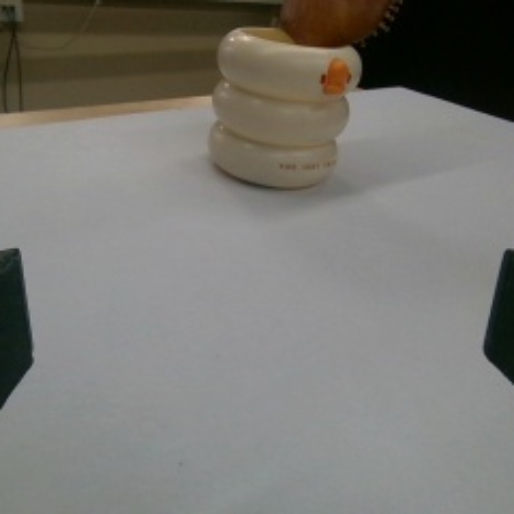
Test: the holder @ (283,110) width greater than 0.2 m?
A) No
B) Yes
A)
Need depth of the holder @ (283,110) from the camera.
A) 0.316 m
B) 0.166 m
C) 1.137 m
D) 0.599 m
A)
